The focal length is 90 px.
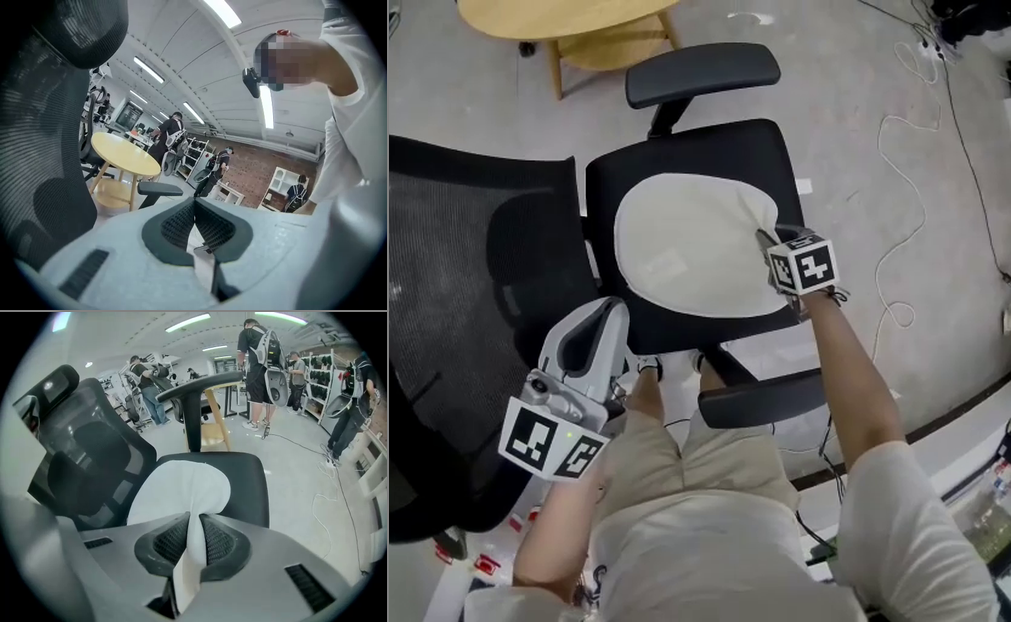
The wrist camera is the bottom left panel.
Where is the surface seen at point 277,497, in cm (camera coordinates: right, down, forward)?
(70.5, 26.3, 61.2)

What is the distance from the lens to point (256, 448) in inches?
38.81

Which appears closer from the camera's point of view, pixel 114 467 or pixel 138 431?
pixel 114 467

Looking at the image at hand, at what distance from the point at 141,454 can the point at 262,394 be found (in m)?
1.523

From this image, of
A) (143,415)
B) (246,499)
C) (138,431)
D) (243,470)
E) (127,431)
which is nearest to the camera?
(246,499)

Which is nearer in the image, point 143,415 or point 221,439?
point 221,439

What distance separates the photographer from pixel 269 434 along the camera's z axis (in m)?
1.097

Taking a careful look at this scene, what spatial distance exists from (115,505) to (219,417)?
747mm

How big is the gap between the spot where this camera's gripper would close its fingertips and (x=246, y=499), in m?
0.169

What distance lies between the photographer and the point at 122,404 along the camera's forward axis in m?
2.320

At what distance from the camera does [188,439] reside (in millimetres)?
345

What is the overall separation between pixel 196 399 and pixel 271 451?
115.4 cm

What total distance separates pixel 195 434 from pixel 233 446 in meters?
0.924

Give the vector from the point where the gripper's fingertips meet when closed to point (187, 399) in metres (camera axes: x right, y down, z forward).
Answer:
(-0.018, -0.250, 0.120)

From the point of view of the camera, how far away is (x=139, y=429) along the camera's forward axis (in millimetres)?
2355

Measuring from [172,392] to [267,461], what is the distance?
1.078 metres

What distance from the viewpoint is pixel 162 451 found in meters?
1.394

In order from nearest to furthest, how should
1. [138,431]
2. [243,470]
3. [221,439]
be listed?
[243,470] < [221,439] < [138,431]

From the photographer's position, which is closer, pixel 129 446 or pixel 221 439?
pixel 129 446

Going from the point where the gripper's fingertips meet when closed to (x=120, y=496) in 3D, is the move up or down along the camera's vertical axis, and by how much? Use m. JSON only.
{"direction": "down", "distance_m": 0.062}

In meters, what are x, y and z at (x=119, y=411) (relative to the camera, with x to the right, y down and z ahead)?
(-2.703, -1.973, 2.326)

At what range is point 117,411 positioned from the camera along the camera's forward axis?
7.579 feet

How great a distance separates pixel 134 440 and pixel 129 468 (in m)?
0.122

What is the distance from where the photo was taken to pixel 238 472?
25.2 centimetres

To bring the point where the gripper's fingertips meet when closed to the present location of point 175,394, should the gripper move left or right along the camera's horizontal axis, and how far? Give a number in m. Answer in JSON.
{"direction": "left", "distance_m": 0.048}

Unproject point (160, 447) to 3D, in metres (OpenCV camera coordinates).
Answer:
(-0.582, -0.333, 1.455)

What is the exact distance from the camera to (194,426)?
297 mm
